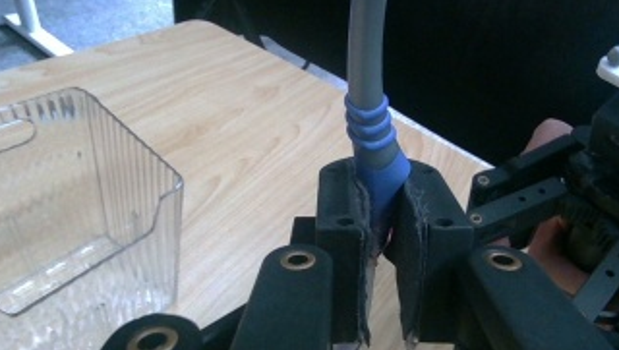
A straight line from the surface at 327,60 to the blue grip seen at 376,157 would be 1427 millimeters long.
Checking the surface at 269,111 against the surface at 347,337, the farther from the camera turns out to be the surface at 269,111.
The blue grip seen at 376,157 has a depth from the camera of 93 millimeters.
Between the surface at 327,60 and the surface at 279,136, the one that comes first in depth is the surface at 279,136.
